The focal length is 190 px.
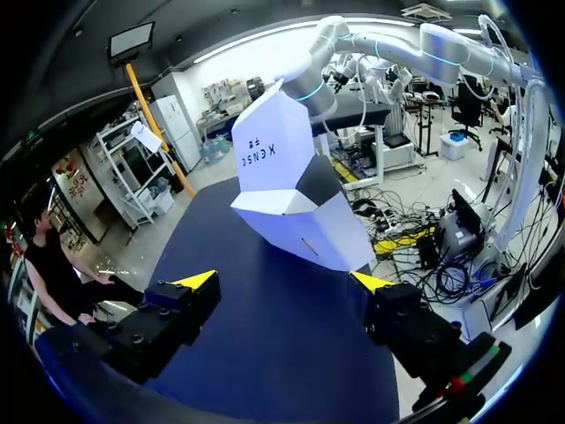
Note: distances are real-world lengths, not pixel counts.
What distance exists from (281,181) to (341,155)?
213.6cm

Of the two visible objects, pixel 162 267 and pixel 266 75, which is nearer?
pixel 162 267

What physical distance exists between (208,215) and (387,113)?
56.76 inches

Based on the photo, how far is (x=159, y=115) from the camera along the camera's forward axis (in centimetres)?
297.8

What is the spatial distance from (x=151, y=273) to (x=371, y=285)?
94.09 inches

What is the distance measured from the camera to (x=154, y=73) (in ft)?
9.485

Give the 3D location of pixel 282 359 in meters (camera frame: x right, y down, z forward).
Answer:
(-0.003, 0.276, 0.253)

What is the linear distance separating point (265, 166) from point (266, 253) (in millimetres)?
262

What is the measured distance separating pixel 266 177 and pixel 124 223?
367.9cm

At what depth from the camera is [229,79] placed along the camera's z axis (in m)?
3.826

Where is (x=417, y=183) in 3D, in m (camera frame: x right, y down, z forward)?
(1.338, -0.240, 1.519)

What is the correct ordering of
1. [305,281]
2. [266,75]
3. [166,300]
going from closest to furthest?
[166,300] < [305,281] < [266,75]

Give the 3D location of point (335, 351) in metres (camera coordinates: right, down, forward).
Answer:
(0.090, 0.249, 0.242)

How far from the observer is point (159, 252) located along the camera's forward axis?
6.376ft

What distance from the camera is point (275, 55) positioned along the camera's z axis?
11.249ft

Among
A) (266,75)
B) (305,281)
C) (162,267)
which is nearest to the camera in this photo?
(305,281)

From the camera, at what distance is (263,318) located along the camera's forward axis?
331 millimetres

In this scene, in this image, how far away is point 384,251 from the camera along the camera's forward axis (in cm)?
108.9

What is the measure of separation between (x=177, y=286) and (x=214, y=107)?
17.186 feet

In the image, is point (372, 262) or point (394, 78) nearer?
point (372, 262)

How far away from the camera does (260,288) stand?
0.390 meters

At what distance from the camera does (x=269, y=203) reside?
259mm

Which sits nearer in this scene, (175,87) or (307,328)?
(307,328)
